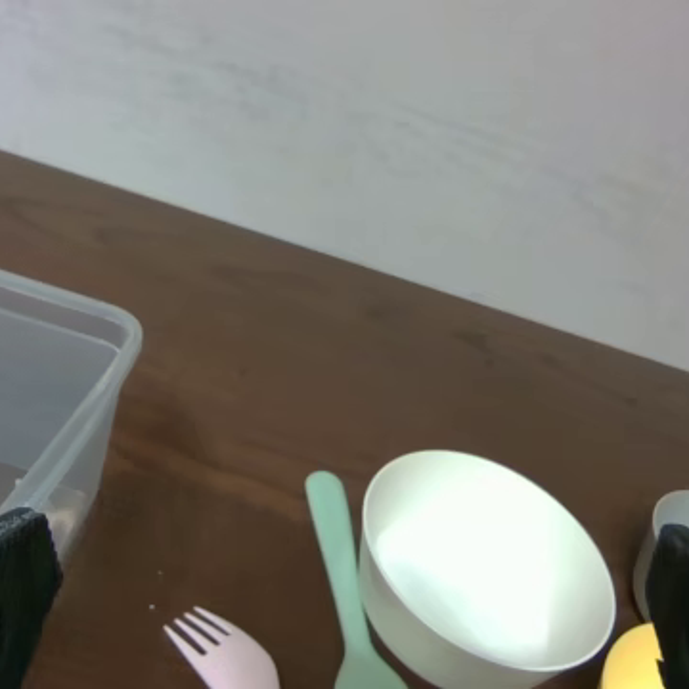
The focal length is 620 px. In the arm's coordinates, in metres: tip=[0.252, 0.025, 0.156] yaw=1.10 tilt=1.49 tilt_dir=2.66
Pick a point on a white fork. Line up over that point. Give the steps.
White fork: at (226, 657)
Spot straight below the gripper: below the image
Error right in the image ≈ -0.010 m
Error up in the image ≈ 0.087 m
Image right, in the arm's axes = (cos(yaw), sin(yaw)) = (cos(1.10), sin(1.10)) = (0.454, 0.891)
Image up, in the arm's axes = (-sin(yaw), cos(yaw)) = (-0.891, 0.454)
Move = error right × image right + error up × image up = -0.010 × (0.454, 0.891) + 0.087 × (-0.891, 0.454) = (-0.082, 0.031) m
New position = tip + move = (0.252, 0.025) + (-0.082, 0.031) = (0.170, 0.056) m
Length of the move = √((-0.082)² + 0.031²) = 0.088 m
Lined up to begin with (within 0.02 m)? 0.088 ≥ 0.02, so no
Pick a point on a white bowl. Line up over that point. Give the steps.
White bowl: at (487, 582)
Spot straight below the gripper: below the image
Error right in the image ≈ 0.116 m
Error up in the image ≈ 0.159 m
Image right, in the arm's axes = (cos(yaw), sin(yaw)) = (cos(1.10), sin(1.10)) = (0.454, 0.891)
Image up, in the arm's axes = (-sin(yaw), cos(yaw)) = (-0.891, 0.454)
Move = error right × image right + error up × image up = 0.116 × (0.454, 0.891) + 0.159 × (-0.891, 0.454) = (-0.089, 0.176) m
New position = tip + move = (0.252, 0.025) + (-0.089, 0.176) = (0.163, 0.201) m
Length of the move = √((-0.089)² + 0.176²) = 0.197 m
Lined up to begin with (within 0.02 m)? 0.197 ≥ 0.02, so no
